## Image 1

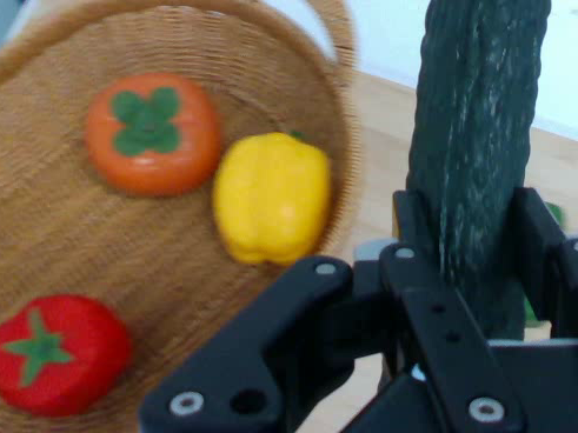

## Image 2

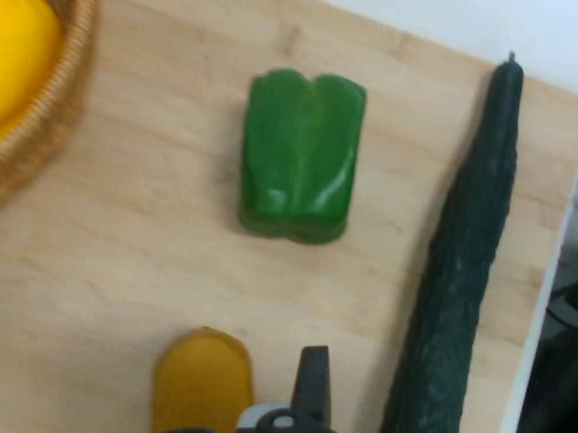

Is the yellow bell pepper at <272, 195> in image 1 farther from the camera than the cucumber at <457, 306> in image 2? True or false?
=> True.
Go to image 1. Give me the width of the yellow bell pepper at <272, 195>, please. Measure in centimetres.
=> 7.5 cm.
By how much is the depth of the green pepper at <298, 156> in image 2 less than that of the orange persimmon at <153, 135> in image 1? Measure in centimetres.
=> 12.0 cm.
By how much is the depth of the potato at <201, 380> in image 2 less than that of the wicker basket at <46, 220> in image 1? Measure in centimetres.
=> 19.6 cm.
